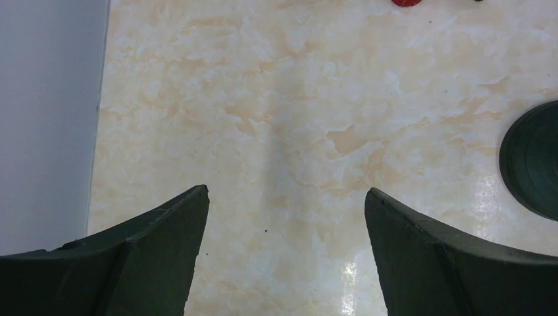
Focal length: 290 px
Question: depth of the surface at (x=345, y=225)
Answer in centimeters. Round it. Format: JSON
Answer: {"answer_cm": 30}

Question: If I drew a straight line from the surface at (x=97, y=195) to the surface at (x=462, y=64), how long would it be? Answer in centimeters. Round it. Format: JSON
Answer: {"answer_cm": 46}

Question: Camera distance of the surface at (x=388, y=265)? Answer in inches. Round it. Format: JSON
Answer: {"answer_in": 4}

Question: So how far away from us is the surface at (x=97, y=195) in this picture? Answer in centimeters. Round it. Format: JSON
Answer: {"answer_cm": 37}

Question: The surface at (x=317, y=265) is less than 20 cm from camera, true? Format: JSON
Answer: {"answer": false}

